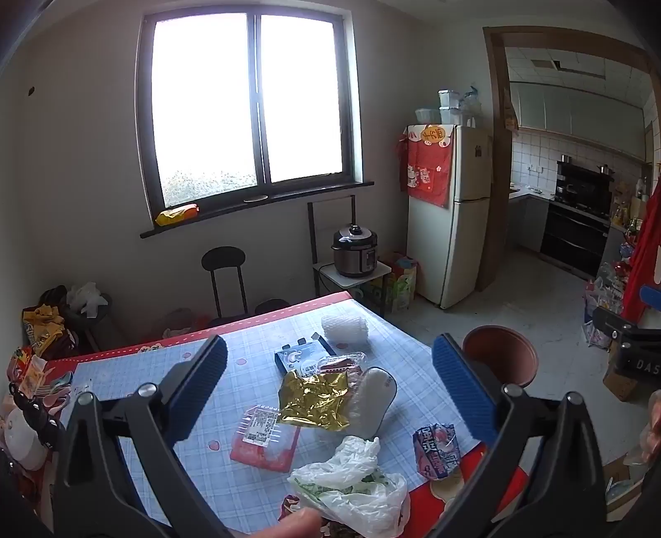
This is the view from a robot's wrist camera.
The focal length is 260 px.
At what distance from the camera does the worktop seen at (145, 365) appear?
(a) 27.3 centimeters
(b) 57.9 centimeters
b
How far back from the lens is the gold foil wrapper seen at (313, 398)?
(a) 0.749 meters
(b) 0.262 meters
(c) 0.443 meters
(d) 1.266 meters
c
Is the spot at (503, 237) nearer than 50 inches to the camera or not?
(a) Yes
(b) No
b
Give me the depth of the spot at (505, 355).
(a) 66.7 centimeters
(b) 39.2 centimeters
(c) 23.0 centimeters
a
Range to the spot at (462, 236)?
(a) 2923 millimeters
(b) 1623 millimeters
b
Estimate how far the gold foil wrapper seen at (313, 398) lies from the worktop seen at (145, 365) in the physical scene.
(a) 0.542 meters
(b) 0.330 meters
a
